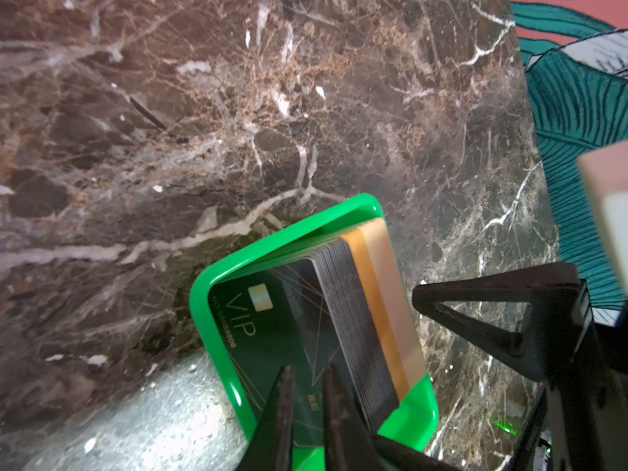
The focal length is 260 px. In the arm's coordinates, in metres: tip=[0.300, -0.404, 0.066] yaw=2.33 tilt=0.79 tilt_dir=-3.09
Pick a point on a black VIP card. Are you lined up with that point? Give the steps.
Black VIP card: pixel (263, 326)
Spot straight below the gripper: (268, 355)
Gap right in the image ≈ -0.003 m
Gap up in the image ≈ 0.013 m
Image right, in the arm's axes = (cos(yaw), sin(yaw)) = (cos(2.33), sin(2.33)) = (-0.688, 0.725)
Image up, in the arm's axes = (-sin(yaw), cos(yaw)) = (-0.725, -0.688)
Move = gap right · image right + gap up · image up = -0.003 · (-0.688, 0.725) + 0.013 · (-0.725, -0.688) = (-0.007, -0.011) m
Goal = tip + move = (0.300, -0.404) + (-0.007, -0.011) = (0.293, -0.415) m
Distance to move = √((-0.007)² + (-0.011)²) = 0.013 m
Lined up (within 0.02 m)? 0.013 < 0.02, so yes
